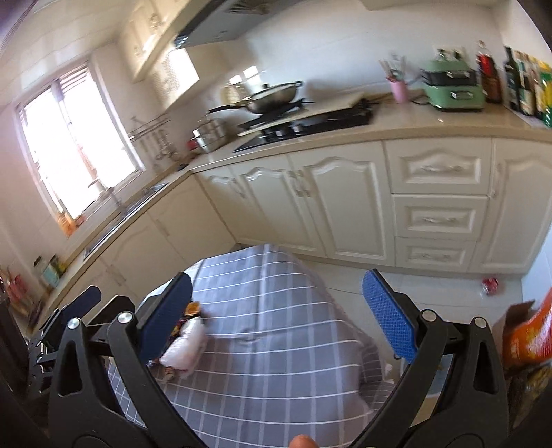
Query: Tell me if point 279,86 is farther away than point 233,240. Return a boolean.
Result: False
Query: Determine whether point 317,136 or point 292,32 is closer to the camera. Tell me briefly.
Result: Point 317,136 is the nearer one.
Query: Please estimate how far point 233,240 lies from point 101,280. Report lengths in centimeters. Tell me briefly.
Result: Approximately 106.5 cm.
